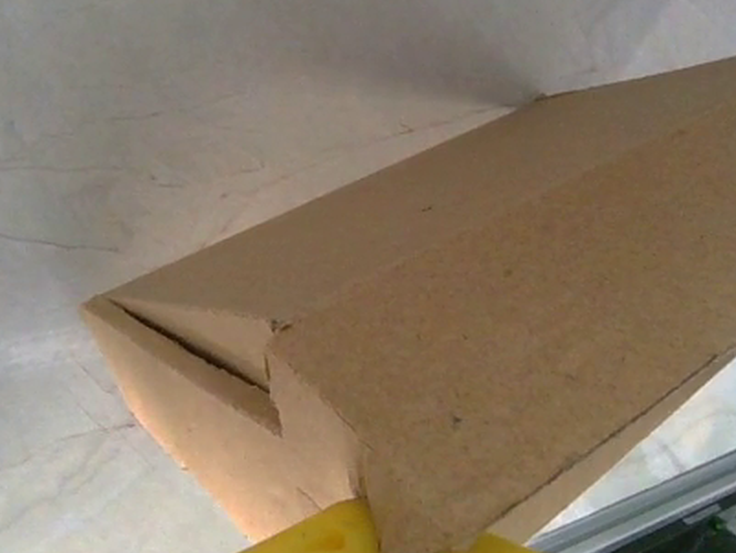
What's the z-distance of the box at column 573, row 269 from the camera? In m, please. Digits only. 0.099
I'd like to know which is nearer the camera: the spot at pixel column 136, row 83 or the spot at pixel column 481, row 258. spot at pixel column 481, row 258
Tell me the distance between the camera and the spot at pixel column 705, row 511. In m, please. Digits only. 0.562
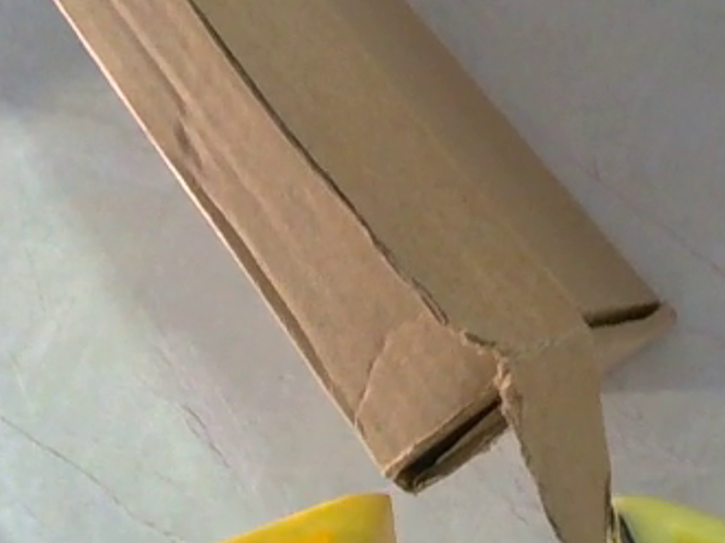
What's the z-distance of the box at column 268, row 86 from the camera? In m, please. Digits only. 0.145
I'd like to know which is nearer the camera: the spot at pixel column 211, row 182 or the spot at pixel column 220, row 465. spot at pixel column 211, row 182
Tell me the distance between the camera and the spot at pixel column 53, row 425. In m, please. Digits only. 0.337
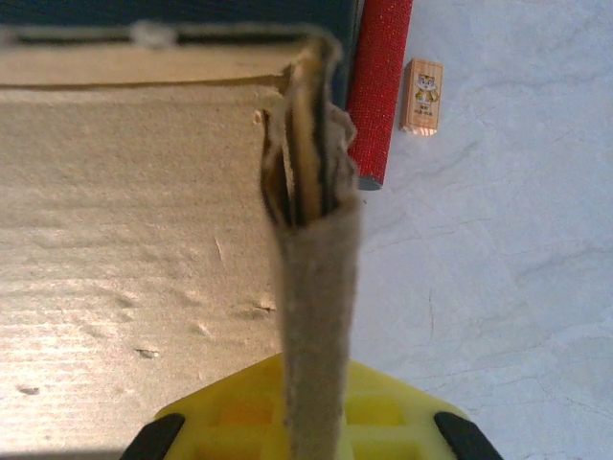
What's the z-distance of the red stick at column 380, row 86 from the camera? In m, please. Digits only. 0.285
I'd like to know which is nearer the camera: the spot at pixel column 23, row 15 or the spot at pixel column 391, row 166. spot at pixel column 23, row 15
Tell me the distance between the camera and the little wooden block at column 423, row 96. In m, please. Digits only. 0.315
